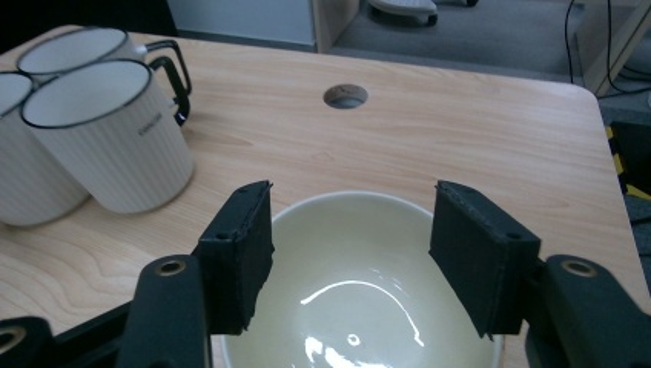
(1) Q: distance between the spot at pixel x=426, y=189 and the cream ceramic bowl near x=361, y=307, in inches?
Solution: 4.6 in
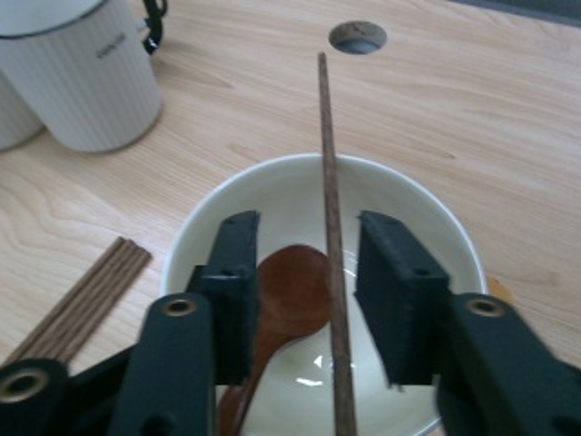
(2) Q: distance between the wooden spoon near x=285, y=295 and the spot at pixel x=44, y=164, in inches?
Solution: 8.5 in
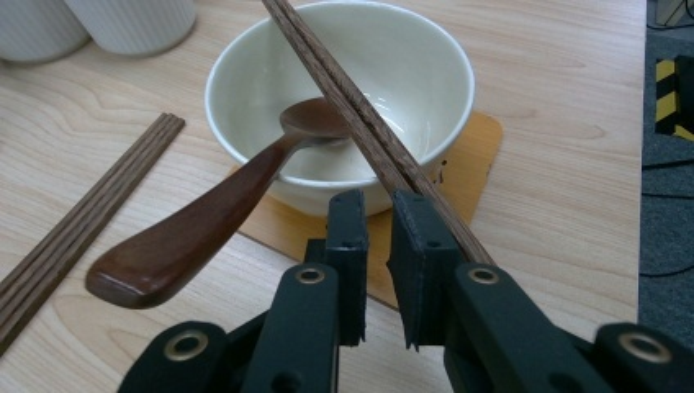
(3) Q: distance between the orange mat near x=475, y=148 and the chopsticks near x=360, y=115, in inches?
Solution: 4.4 in
